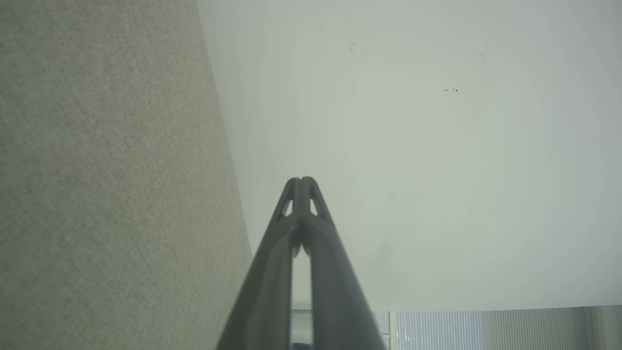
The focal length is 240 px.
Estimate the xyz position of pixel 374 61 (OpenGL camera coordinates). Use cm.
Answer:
(14.6, 24.2, -53.9)

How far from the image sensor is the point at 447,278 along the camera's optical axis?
36.83 inches

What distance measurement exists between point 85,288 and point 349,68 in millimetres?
560

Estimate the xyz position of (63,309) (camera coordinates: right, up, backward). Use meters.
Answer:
(-0.144, -0.083, -0.127)

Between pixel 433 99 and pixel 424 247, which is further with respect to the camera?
pixel 424 247

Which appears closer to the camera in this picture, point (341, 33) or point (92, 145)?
point (92, 145)

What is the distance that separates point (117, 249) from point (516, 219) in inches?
41.98

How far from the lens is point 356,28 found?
0.502 m

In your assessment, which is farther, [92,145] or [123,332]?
[123,332]

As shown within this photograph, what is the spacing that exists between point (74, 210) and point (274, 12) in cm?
49.8

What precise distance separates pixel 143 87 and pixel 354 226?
78.7 centimetres

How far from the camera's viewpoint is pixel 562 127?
0.603m

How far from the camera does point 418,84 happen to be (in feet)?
1.865

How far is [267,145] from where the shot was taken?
668 mm

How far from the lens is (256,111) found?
611 mm

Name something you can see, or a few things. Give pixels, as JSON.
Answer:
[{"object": "ribbed pale panel", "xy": [486, 330]}]

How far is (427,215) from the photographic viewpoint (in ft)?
2.657

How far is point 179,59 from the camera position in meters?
0.242
